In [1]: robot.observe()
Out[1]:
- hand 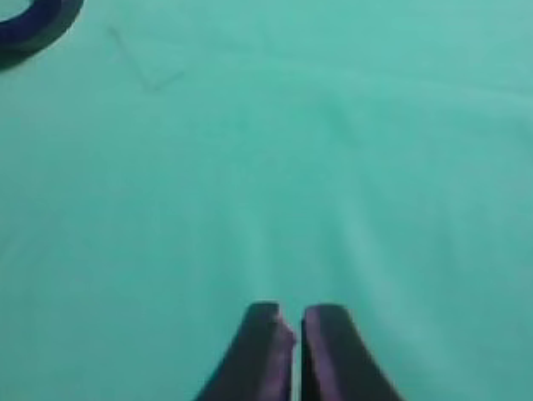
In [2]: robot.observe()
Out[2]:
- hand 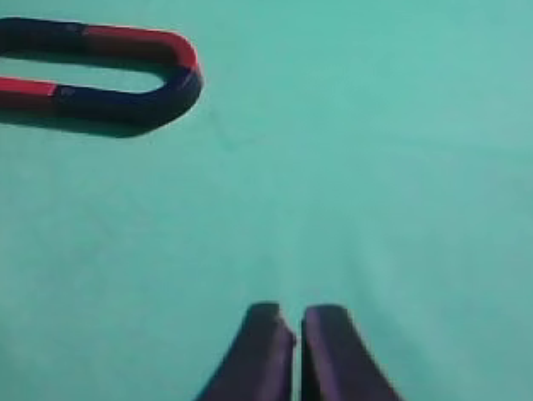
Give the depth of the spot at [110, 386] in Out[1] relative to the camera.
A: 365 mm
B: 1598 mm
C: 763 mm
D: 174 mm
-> A
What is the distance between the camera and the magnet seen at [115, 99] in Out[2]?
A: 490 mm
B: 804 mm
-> A
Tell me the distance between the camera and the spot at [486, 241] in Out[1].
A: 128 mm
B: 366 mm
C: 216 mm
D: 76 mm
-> B
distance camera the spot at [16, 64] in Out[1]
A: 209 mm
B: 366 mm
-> B
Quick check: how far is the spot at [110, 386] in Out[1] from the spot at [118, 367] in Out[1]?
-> 8 mm
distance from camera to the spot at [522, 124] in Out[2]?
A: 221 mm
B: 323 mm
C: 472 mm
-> C
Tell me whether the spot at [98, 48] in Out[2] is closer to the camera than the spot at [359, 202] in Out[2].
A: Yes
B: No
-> B
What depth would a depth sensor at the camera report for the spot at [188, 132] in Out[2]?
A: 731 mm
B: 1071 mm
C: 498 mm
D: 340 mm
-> C
